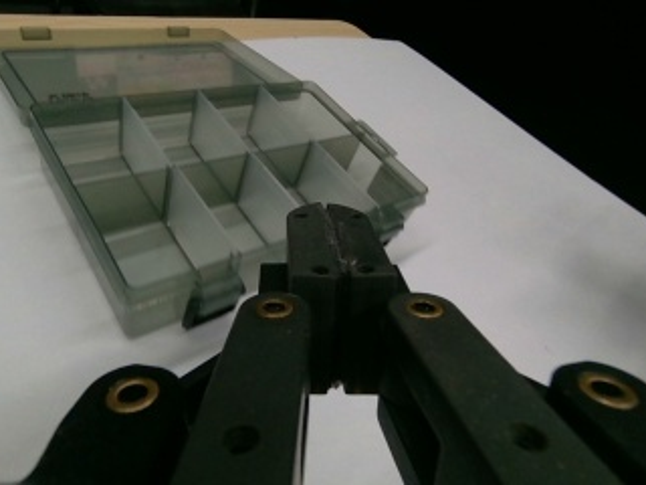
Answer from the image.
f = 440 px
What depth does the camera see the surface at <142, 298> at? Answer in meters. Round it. Estimated at 0.17 meters.
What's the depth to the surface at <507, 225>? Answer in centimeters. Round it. Maybe 37 centimeters.
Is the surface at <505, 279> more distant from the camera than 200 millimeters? Yes
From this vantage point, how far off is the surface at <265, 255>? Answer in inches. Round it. I'd say 8 inches.
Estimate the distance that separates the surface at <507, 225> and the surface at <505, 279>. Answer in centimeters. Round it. Straight line: 7 centimeters.
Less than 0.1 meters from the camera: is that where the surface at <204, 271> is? No
